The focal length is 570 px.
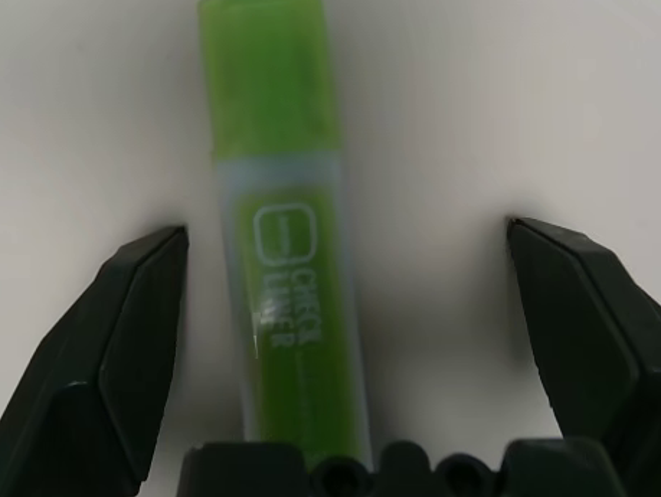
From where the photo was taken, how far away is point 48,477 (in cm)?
7.0

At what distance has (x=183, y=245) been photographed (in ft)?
0.390

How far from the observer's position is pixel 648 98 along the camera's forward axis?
0.388ft

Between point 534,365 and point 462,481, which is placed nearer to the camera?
point 462,481

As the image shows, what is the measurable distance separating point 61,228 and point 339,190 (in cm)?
5.8

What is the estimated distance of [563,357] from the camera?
0.324 ft

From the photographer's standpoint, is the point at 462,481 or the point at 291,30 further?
the point at 291,30

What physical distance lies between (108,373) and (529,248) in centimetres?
8.1

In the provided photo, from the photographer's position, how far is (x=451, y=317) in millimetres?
120

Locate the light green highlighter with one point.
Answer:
(280, 234)

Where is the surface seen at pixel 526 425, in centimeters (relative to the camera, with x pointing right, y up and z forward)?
(4.1, -3.7, 12.2)

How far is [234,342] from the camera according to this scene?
11.8 cm

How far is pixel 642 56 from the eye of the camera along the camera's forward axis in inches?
4.64

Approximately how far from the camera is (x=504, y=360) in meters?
0.121

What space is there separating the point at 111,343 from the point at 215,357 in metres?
0.040

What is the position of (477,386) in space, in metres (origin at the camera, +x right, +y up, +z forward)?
(0.030, -0.029, 0.121)

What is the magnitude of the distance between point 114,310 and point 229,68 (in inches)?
2.06
